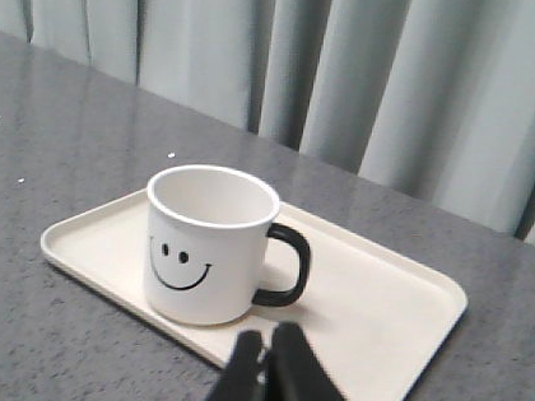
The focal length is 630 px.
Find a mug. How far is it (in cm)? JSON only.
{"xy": [205, 204], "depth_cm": 48.2}
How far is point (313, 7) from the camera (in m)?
0.735
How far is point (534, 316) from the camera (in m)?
0.533
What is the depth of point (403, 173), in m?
0.726
